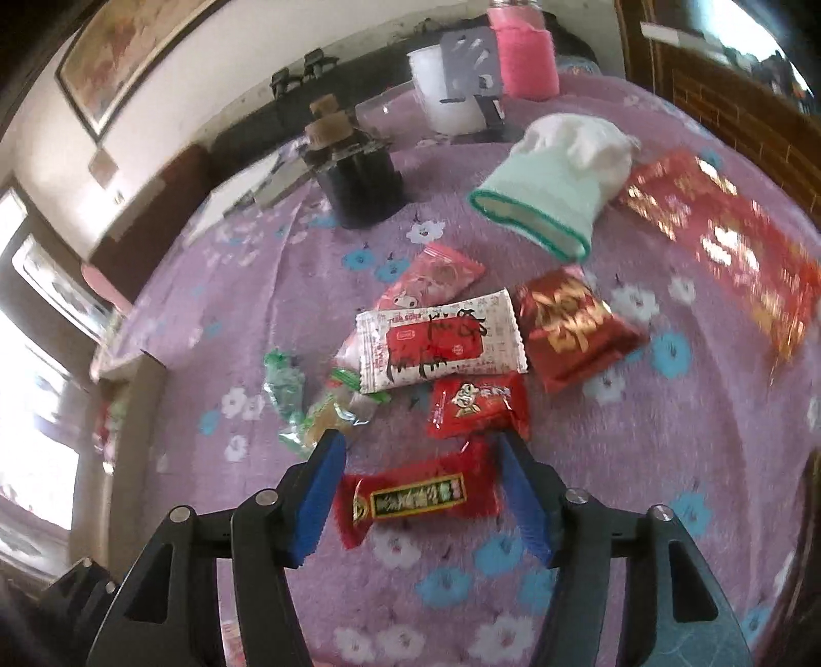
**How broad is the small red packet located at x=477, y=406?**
~2.3 cm

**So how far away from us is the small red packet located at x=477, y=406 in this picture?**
~12.3 cm

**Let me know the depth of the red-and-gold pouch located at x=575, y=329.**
~11.6 cm

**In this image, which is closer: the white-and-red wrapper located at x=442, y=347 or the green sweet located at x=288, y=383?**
The white-and-red wrapper

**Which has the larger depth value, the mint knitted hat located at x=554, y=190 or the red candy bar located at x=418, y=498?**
The mint knitted hat

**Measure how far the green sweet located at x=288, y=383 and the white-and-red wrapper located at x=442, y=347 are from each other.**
~8.8 cm

